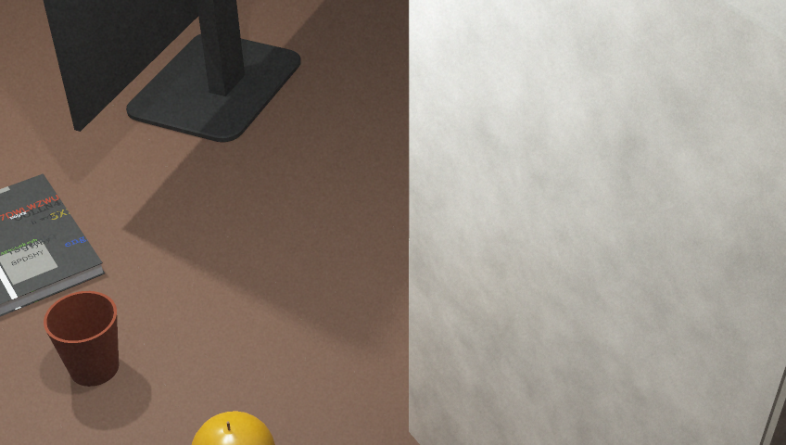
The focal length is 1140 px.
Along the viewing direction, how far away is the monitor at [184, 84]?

Measured from the camera, the monitor at [184, 84] is 154.8 cm away.

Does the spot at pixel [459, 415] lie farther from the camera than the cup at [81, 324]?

no

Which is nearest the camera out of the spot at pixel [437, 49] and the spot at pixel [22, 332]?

Of the spot at pixel [437, 49] and the spot at pixel [22, 332], the shallower in depth is the spot at pixel [437, 49].

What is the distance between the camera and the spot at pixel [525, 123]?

Relative to the camera, the spot at pixel [525, 123] sits at a depth of 73.6 cm.

